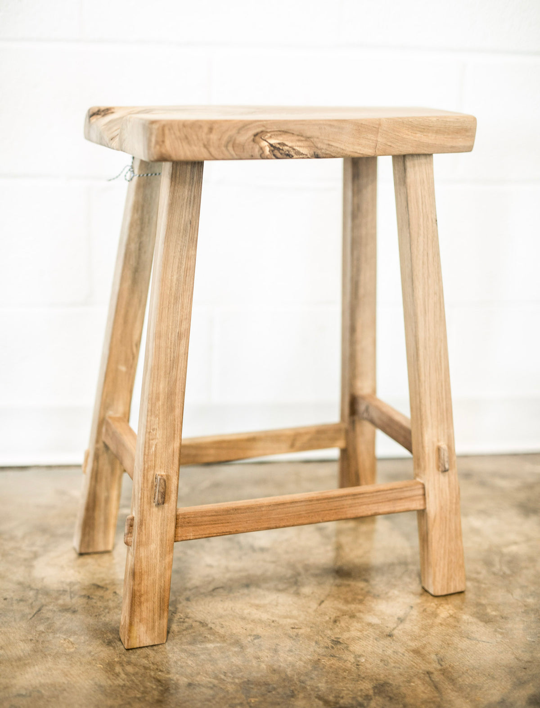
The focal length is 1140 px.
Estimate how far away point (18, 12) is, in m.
1.746
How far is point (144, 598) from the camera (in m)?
1.408
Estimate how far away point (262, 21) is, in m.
1.809
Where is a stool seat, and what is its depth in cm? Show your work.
Location: (276, 131)
Edge pixels: (84, 131), (475, 131)
Apparent size = 475 − 84 = 391 px
Real size ≈ 45.0 cm
Distance from the camera = focal length × real size ÷ apparent size = 1140 × 45.0 ÷ 391 = 131.2 cm
